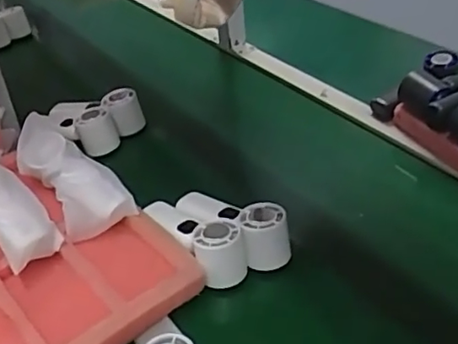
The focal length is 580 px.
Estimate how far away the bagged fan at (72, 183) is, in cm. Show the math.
Opposite edges: (26, 117), (110, 227)
Real span ≈ 17.1 cm
Apparent span = √((110 − 26)² + (227 − 117)²) = 138 px
Depth = focal length × real span / apparent span = 580 × 17.1 / 138 = 71.9 cm
